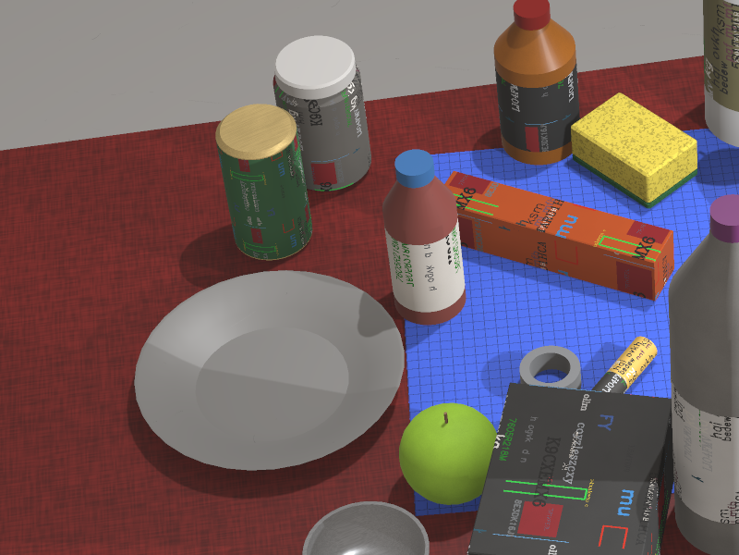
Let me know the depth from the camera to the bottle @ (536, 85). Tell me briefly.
Roughly 2.23 m from the viewpoint.

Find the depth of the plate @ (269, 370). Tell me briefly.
Looks like 2.15 m.

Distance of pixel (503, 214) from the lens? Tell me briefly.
Roughly 2.19 m.

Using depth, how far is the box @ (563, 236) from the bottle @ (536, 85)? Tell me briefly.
It comes to 0.14 m.

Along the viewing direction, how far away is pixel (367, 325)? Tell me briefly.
Roughly 2.16 m.

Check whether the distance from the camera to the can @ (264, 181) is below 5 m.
yes

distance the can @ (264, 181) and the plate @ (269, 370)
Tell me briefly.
My estimate is 0.15 m.

